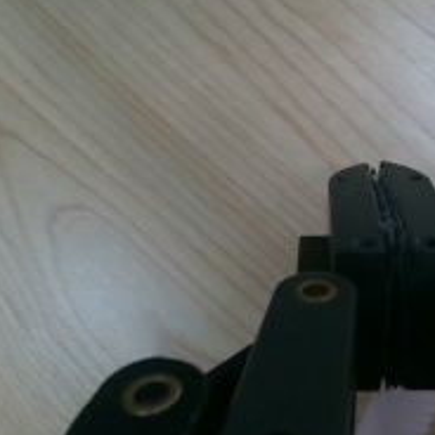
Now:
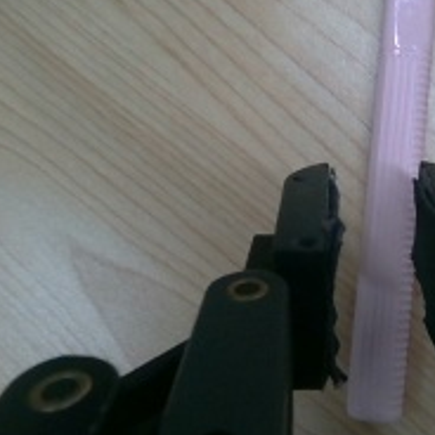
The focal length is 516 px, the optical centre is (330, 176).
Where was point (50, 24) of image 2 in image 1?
[147, 74]
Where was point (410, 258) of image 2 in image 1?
out of view
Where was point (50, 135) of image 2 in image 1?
[141, 200]
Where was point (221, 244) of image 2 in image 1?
hidden
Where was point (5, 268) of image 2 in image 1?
[84, 348]
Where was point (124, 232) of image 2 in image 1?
[220, 319]
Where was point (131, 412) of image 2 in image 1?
on the gripper
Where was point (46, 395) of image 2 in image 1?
on the gripper
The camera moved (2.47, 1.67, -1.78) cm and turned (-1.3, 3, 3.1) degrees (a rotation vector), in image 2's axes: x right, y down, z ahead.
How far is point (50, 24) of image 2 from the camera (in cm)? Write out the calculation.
In image 1: (147, 74)
Lens distortion: small
With the camera's turn undone = (147, 74) rotated by (1.3, -3, -3.1) degrees = (109, 71)
Disparity in x = 109 − 50 = 59 px
Pixels from centre = 109 − 330 = -221 px
Depth = (focal length × move right − pixels from centre × move ahead) ÷ disparity = (516 × 2.47 − (-221) × (-1.78)) ÷ 59 = (1274.52 − 393.38) ÷ 59 = 881.14 ÷ 59 = 14.9 cm
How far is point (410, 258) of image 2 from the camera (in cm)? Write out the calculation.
In image 1: out of view, so can't triangulate
Estimated depth ≈ 10.1 cm
